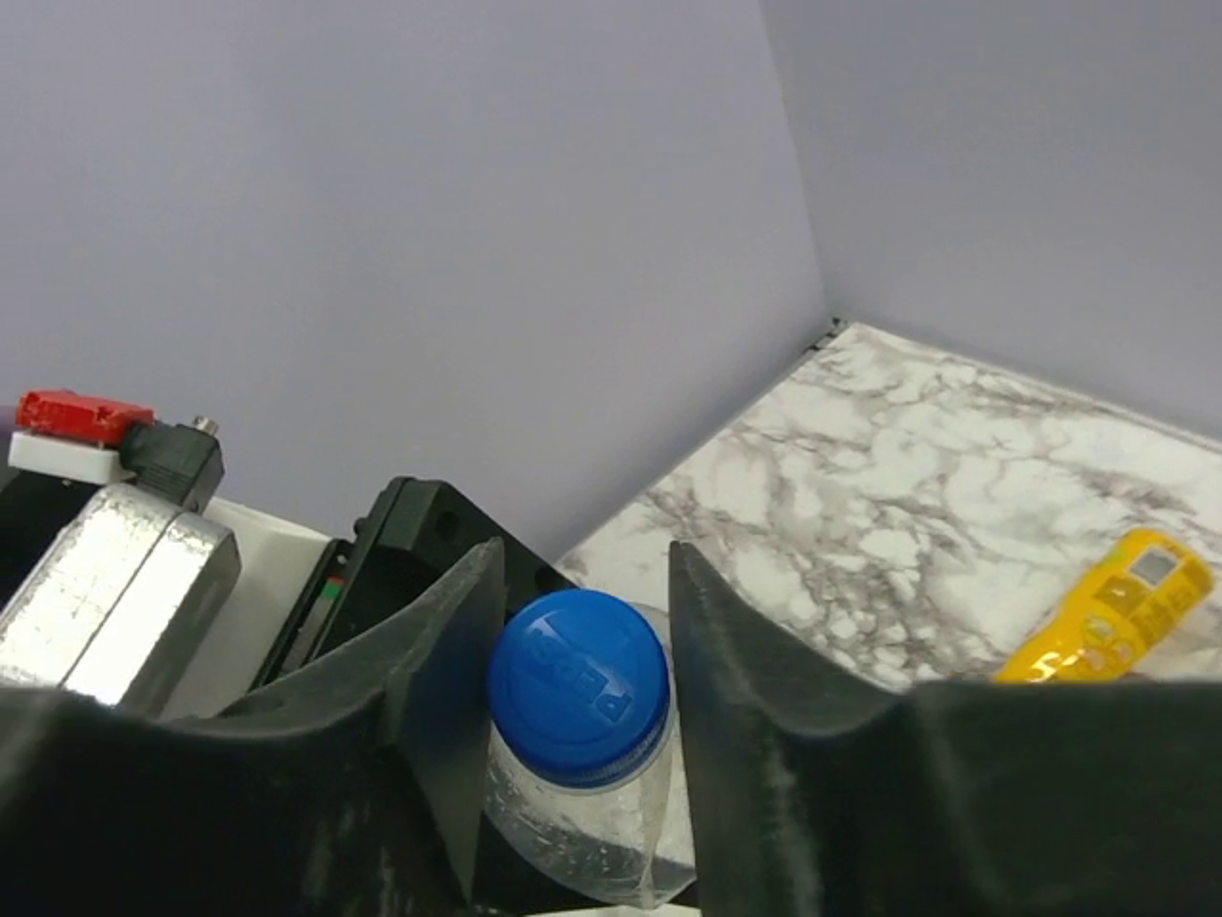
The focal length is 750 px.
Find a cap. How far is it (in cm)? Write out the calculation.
Pixel: (579, 682)
Opposite edges: (578, 589), (578, 788)
Span in pixels = 788 - 589 = 199 px
Actual span ≈ 3.1 cm
Distance from the camera = focal length * actual span / span in pixels = 750 * 3.1 / 199 = 11.7 cm
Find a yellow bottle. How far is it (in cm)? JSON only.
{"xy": [1152, 581], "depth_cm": 53.4}
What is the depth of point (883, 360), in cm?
89.5
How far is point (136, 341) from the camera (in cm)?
56.1
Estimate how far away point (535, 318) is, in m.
0.75
